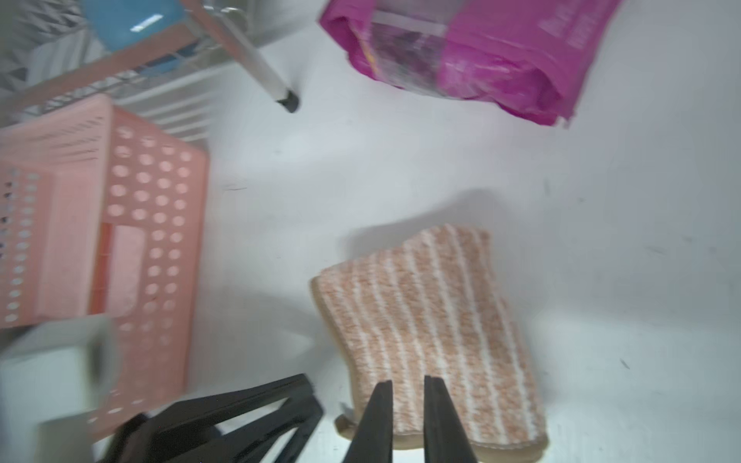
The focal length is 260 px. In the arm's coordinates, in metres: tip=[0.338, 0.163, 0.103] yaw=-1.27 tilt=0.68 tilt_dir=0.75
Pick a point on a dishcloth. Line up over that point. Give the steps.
Dishcloth: at (433, 321)
Spot straight below the gripper: (428, 345)
Gap right in the picture ≈ 0.003 m
Gap up in the picture ≈ 0.014 m
Picture right, in the arm's axes = (cos(yaw), sin(yaw)) = (cos(-1.27), sin(-1.27)) = (0.296, -0.955)
Picture up, in the arm's axes = (-sin(yaw), cos(yaw)) = (0.955, 0.296)
Move = gap right × picture right + gap up × picture up = 0.003 × (0.296, -0.955) + 0.014 × (0.955, 0.296) = (0.014, 0.001) m
Goal = tip + move = (0.338, 0.163) + (0.014, 0.001) = (0.352, 0.164) m
Distance to move = √(0.014² + 0.001²) = 0.014 m
Lined up before moving (within 0.02 m)? 0.014 < 0.02, so yes
